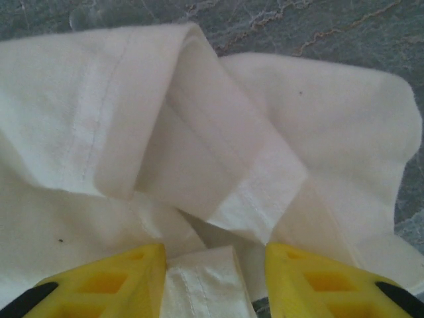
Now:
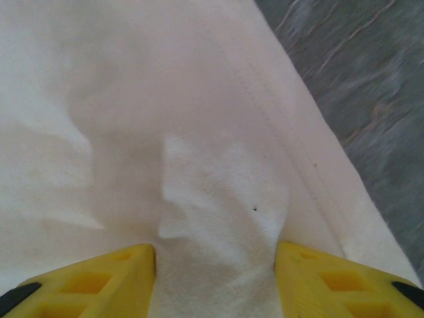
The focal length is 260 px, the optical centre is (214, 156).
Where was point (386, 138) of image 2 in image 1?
out of view
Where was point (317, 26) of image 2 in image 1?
out of view
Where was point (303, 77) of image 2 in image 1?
out of view
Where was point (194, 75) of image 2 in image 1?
out of view
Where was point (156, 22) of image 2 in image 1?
out of view
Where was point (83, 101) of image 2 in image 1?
out of view
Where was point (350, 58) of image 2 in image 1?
out of view
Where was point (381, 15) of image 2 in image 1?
out of view
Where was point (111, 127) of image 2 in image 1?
out of view
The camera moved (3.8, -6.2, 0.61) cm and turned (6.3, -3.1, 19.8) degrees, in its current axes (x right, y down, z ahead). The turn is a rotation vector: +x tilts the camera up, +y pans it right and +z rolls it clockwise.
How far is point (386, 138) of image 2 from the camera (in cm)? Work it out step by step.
Match in image 1: out of view, so can't triangulate
Depth ~ 9.4 cm
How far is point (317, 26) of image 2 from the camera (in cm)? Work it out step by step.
Match in image 1: out of view, so can't triangulate
Depth ~ 9.2 cm
